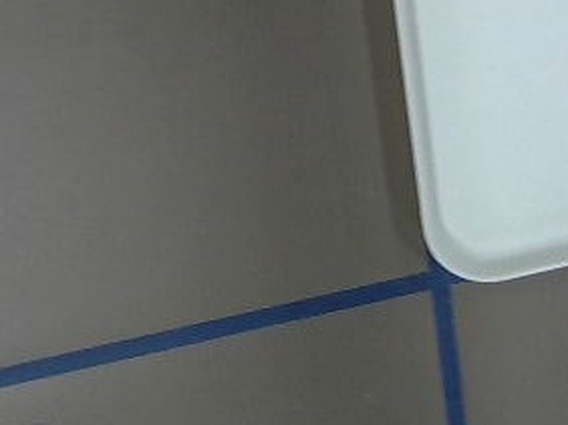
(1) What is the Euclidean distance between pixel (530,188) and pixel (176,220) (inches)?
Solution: ~6.6 inches
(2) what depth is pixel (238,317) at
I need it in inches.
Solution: ~17.8 inches
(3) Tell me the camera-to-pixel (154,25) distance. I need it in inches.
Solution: ~15.5 inches
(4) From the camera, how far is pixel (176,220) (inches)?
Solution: ~16.9 inches
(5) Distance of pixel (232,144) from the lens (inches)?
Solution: ~16.5 inches
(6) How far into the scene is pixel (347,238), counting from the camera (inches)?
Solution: ~17.5 inches
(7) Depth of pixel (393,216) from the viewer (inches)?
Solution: ~17.5 inches
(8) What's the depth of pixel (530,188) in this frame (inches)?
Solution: ~17.6 inches
